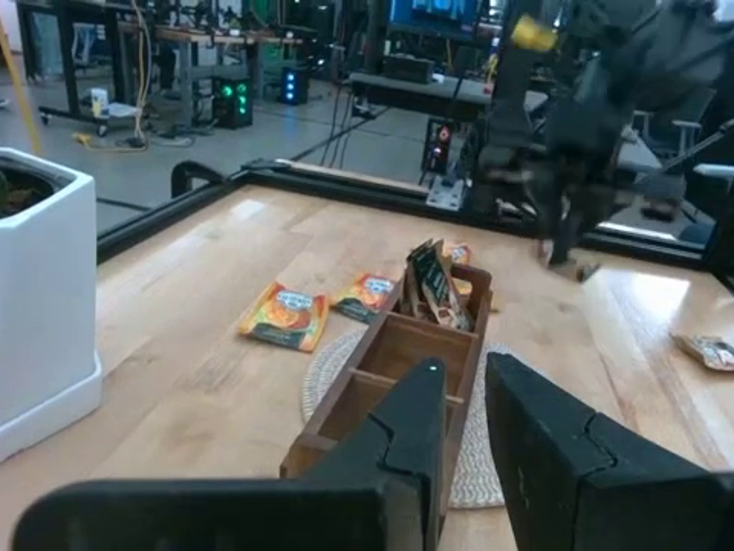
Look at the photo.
Operator: Estimate depth: the surface at (54, 228). Use inches. Roughly is fine.
Robot: 11 inches
Operator: How far off is the surface at (430, 89) from the surface at (54, 228)? Use inches. Roughly is fine.
Robot: 41 inches
Operator: Is the surface at (369, 52) less than 70 inches from the camera?
Robot: yes
Operator: i need the depth for the surface at (430, 89)
Use inches. Roughly is fine.
Robot: 46 inches
Operator: For this image, determine the depth of the surface at (52, 464). Use inches. Roughly is fine.
Robot: 11 inches
